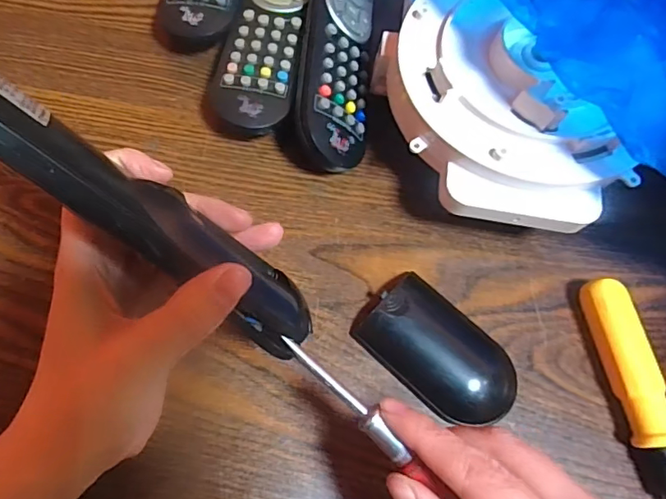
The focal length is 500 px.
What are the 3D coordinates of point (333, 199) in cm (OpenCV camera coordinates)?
(-0.2, -2.9, 29.9)

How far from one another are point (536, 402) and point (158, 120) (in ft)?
0.868

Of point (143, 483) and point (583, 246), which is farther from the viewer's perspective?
point (583, 246)

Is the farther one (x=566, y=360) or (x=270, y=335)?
(x=566, y=360)

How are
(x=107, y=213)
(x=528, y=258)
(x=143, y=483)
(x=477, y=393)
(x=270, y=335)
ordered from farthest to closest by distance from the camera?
(x=528, y=258) → (x=477, y=393) → (x=143, y=483) → (x=270, y=335) → (x=107, y=213)

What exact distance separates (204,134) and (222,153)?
0.059ft

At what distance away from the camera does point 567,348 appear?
0.946 ft

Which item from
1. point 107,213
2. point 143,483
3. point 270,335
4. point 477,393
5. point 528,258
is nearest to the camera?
point 107,213

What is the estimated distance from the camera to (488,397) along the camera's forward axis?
10.57 inches

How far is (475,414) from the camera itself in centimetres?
26.4

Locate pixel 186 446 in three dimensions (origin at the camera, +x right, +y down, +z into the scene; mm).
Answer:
(-72, 97, 236)

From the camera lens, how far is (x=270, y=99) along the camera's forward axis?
0.947ft

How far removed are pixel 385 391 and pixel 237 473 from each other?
0.278 feet

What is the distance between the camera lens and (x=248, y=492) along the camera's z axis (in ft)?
0.771

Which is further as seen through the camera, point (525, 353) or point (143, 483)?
point (525, 353)

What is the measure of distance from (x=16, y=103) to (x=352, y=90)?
20.0 cm

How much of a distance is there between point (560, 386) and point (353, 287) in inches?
4.48

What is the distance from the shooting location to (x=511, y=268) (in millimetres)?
300

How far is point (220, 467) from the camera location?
9.29 inches

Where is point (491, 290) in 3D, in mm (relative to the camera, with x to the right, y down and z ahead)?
(83, 23, 293)

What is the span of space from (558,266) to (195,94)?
236 millimetres

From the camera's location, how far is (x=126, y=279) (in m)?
0.194

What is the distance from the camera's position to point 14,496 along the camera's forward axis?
0.160m
